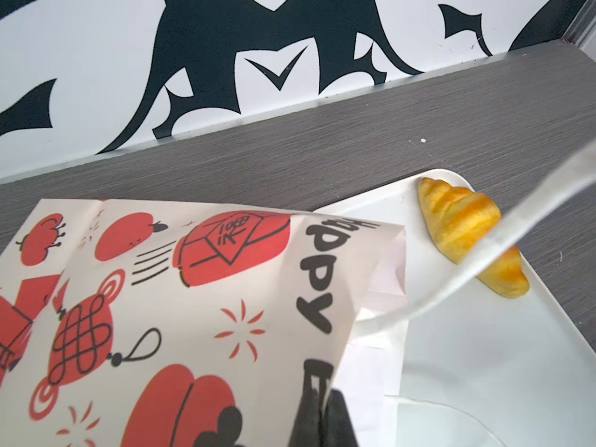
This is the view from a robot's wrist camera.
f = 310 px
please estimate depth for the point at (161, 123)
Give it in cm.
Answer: 43.2 cm
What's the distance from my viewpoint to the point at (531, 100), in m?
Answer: 0.467 m
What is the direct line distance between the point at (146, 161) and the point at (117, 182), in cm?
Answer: 4.0 cm
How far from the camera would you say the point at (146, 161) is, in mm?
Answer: 401 mm
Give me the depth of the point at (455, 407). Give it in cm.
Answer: 26.4 cm
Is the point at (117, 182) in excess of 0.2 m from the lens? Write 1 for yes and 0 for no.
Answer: 1
